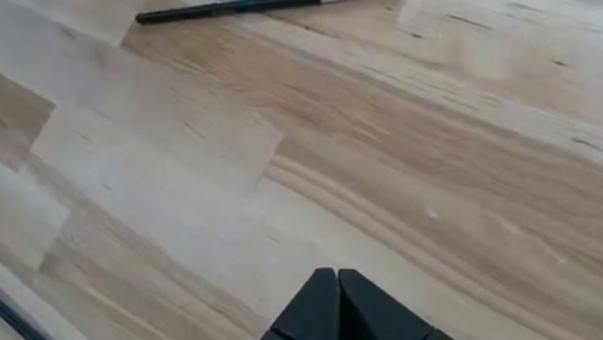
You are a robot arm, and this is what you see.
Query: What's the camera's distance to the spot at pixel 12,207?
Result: Measured from the camera, the spot at pixel 12,207 is 0.257 m away.
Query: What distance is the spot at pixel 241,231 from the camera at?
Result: The spot at pixel 241,231 has a depth from the camera of 0.209 m.
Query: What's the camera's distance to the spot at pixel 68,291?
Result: The distance between the camera and the spot at pixel 68,291 comes out to 0.228 m.
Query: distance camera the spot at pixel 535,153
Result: The depth of the spot at pixel 535,153 is 0.180 m.
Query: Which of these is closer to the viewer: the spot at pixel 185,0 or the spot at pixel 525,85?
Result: Between the spot at pixel 185,0 and the spot at pixel 525,85, the lens is nearest to the spot at pixel 525,85.
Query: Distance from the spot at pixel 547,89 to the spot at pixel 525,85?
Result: Straight-line distance, the spot at pixel 525,85 to the spot at pixel 547,89: 0.008 m.
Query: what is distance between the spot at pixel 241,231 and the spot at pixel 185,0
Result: The estimated distance from the spot at pixel 185,0 to the spot at pixel 241,231 is 0.133 m.
